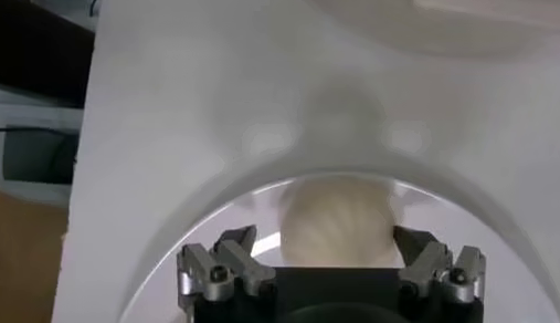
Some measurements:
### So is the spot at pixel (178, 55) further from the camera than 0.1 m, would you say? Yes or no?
Yes.

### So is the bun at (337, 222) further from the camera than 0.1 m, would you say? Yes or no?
Yes.

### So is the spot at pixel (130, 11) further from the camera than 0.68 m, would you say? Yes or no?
No.

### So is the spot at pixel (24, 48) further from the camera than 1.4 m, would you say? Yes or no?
No.

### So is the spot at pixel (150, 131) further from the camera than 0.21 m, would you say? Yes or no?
Yes.

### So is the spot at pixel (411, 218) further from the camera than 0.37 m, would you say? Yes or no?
No.

